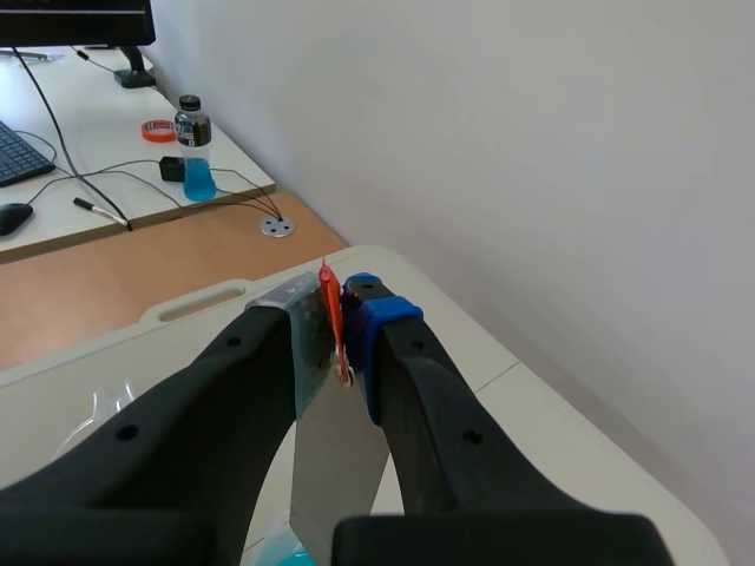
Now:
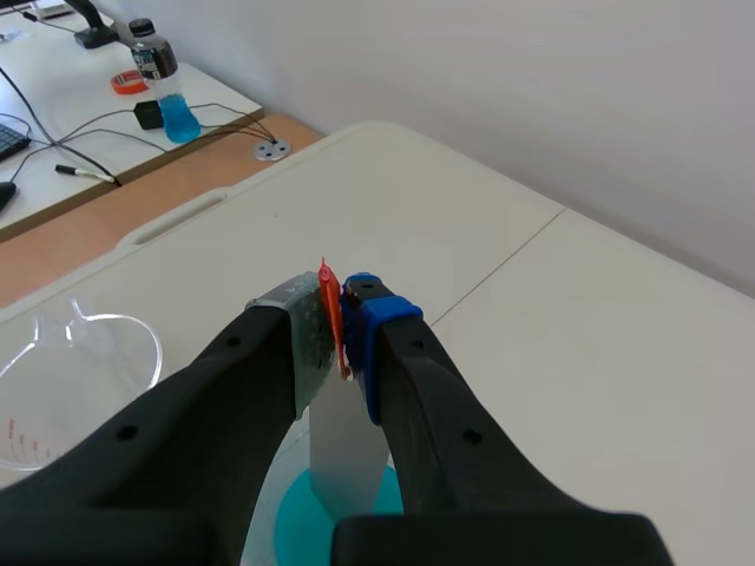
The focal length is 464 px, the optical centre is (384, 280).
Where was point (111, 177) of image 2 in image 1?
[125, 220]
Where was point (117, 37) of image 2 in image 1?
[153, 82]
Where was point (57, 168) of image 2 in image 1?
[75, 200]
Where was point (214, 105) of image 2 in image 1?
[232, 172]
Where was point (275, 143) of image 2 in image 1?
[281, 220]
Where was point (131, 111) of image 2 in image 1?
[156, 162]
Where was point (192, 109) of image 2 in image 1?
[213, 171]
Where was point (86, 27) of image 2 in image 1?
[127, 68]
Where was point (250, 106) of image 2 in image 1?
[264, 180]
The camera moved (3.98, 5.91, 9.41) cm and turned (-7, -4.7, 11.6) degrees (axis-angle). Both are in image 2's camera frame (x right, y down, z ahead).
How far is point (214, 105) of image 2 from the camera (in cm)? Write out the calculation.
Same point in image 1: (232, 172)
Lens distortion: small
With the camera's turn undone = (232, 172) rotated by (7, 4.7, -11.6) degrees = (245, 144)
Parallax in y = 144 - 105 = 39 px
Pixels from centre = 144 - 280 = -136 px
Depth = (focal length * move down - pixels from centre * move ahead) / parallax = (464 * 5.91 - (-136) * 9.41) / 39 = (2742.24 - (-1279.76)) / 39 = 4022 / 39 = 103.1 cm
